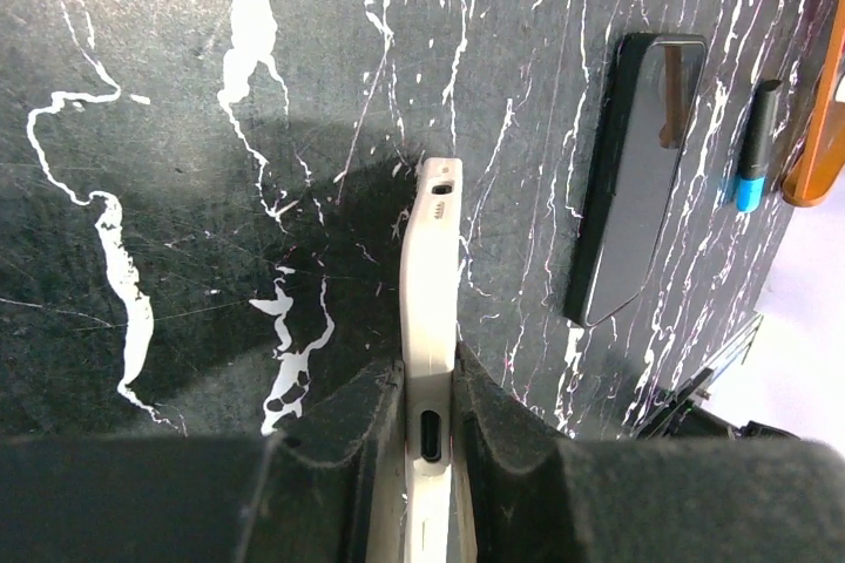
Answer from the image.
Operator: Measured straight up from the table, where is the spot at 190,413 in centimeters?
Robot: 0.0 cm
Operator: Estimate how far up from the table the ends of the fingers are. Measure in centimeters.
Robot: 3.4 cm
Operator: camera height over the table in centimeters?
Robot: 12.1 cm
